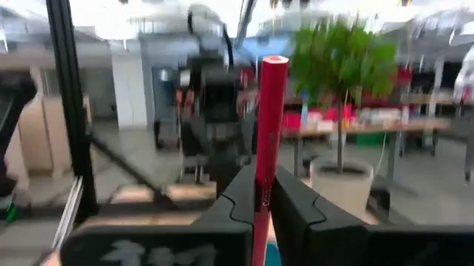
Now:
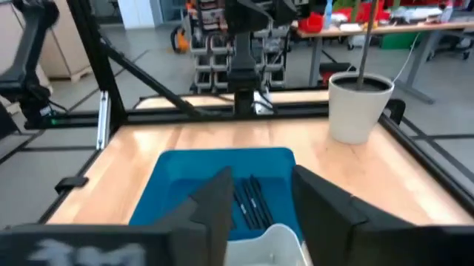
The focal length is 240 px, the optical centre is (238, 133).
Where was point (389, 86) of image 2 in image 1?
[368, 174]
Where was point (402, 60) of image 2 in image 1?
[378, 156]
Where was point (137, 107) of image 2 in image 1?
[112, 196]
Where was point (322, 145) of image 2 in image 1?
hidden
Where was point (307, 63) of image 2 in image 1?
[291, 159]
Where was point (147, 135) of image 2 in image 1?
hidden
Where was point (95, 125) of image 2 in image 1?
[60, 216]
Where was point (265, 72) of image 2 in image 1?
[251, 163]
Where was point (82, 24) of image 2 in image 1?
[72, 112]
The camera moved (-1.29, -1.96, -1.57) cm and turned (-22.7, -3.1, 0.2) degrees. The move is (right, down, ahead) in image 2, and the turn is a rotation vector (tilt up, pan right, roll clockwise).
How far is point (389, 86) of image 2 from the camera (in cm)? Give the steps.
Same point in image 1: (368, 174)
Lens distortion: small
Corrected for the turn = (368, 174) rotated by (22.7, 3.1, -0.2) degrees = (387, 77)
Shift in y = 77 − 86 = -9 px, too small to triangulate
Depth by eye ≈ 50.0 cm
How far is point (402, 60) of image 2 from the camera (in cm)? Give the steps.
Same point in image 1: (378, 156)
Lens distortion: small
Corrected for the turn = (378, 156) rotated by (22.7, 3.1, -0.2) degrees = (403, 57)
Shift in y = 57 − 60 = -3 px, too small to triangulate
Depth by eye ≈ 342.2 cm
